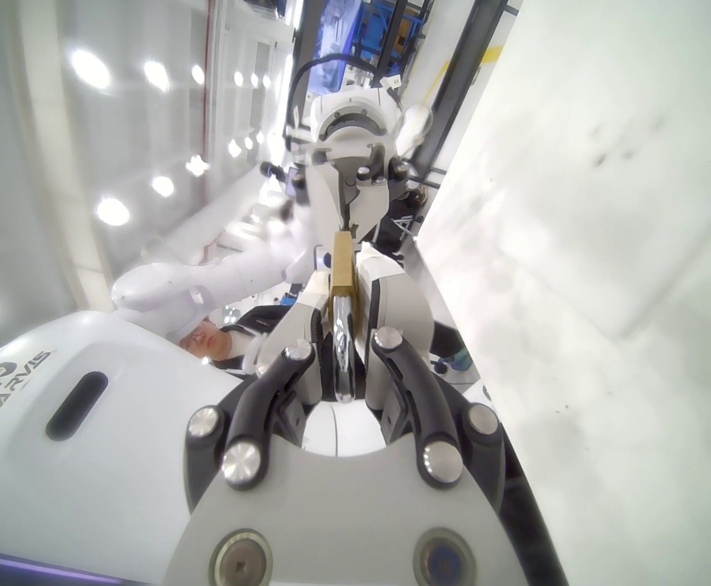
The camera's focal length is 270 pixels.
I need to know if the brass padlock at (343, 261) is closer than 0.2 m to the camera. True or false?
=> True
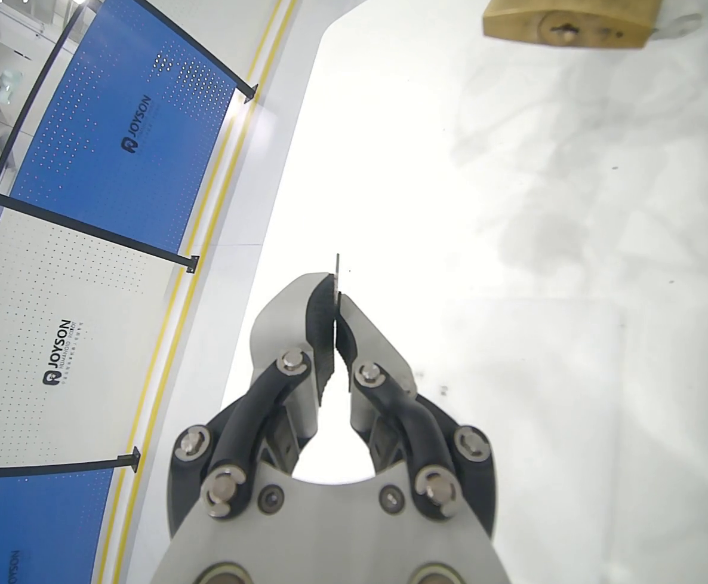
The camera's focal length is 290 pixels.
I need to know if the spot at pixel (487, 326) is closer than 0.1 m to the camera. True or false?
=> False
